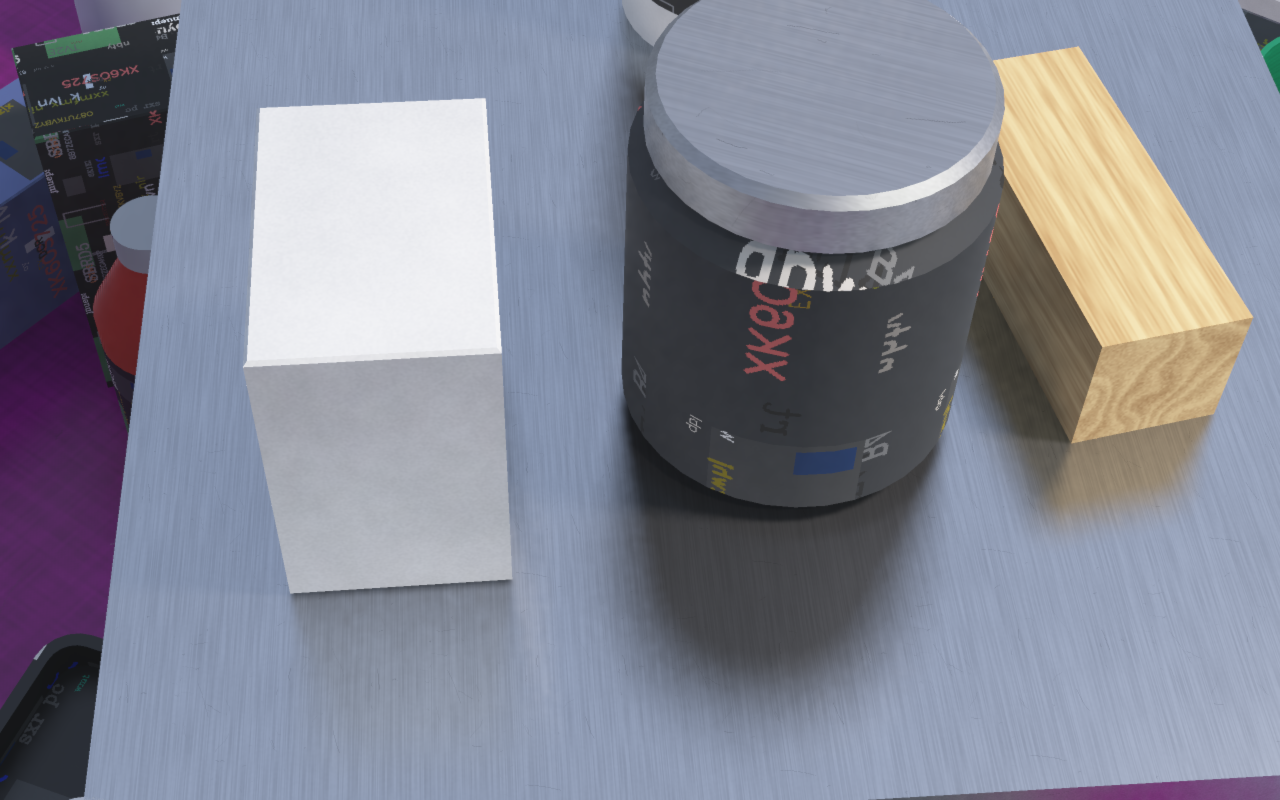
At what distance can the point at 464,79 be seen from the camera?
1.655 ft

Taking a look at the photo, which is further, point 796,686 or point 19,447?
point 19,447

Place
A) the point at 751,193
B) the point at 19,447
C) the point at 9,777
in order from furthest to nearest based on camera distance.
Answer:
the point at 19,447 → the point at 9,777 → the point at 751,193

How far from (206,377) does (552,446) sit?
0.083m

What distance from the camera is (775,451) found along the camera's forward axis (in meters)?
0.394

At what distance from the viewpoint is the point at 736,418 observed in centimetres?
38.9

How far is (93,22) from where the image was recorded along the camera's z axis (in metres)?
0.945

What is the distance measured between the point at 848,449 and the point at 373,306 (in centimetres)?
10.7

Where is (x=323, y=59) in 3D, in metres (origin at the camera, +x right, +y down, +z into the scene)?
(-0.086, -0.092, 0.508)

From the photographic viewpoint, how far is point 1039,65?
46.3cm

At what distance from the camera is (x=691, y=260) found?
36.3 centimetres

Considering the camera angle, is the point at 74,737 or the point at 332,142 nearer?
the point at 332,142

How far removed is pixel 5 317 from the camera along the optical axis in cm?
86.4

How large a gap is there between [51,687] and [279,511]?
0.425 metres

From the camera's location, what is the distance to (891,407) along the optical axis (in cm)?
38.9

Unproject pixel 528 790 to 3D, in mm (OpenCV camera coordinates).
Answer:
(-22, 77, 369)

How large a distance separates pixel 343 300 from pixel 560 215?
0.130 meters
